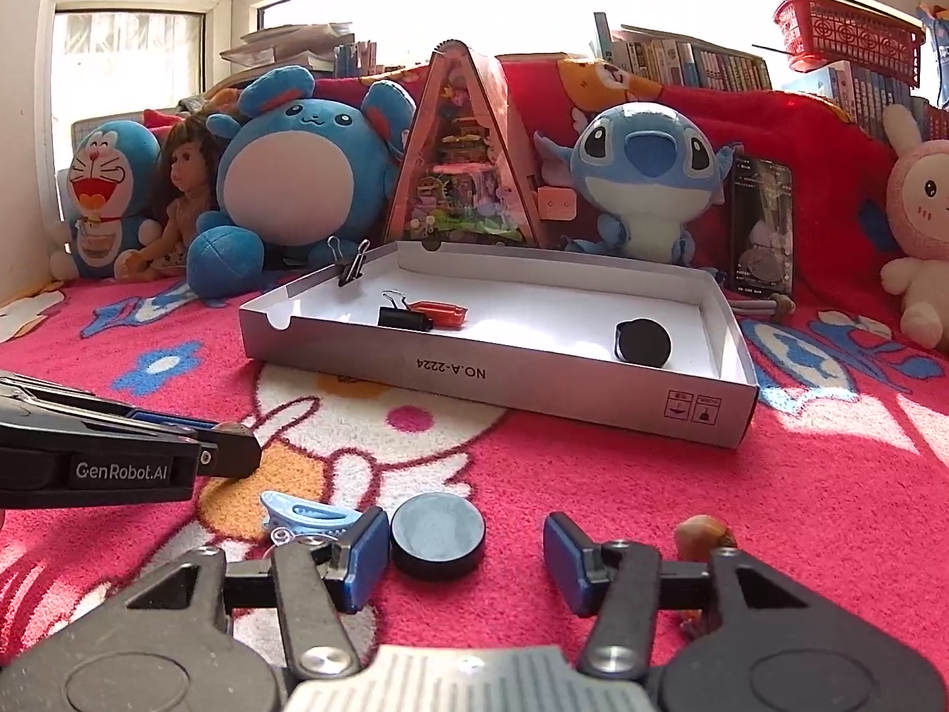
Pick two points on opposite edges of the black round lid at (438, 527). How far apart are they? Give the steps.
Actual span ≈ 3.0 cm
Edge pixels: (438, 492), (438, 581)
Span in pixels = 581 - 492 = 89 px
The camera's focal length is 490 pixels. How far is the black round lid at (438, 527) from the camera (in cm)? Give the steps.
Depth = focal length · actual span / span in pixels = 490 · 3.0 / 89 = 16.5 cm
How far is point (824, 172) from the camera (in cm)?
40.3
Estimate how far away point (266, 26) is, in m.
0.73
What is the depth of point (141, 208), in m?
0.55
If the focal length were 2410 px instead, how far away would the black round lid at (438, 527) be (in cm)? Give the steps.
Depth = focal length · actual span / span in pixels = 2410 · 3.0 / 89 = 81.2 cm
